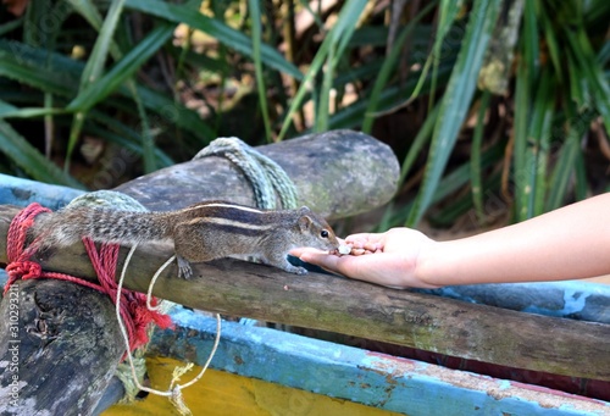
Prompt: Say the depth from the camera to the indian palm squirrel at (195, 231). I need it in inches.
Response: Maybe 50.0 in.

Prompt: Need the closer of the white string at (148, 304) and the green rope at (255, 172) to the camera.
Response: The white string is closer.

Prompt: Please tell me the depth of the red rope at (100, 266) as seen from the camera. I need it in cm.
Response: Somewhere near 122.8 cm.

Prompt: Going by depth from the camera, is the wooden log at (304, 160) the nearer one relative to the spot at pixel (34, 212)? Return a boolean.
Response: false

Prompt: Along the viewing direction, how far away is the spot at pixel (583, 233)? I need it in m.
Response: Estimated at 1.184 m.

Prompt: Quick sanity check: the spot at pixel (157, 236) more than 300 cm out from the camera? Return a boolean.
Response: false

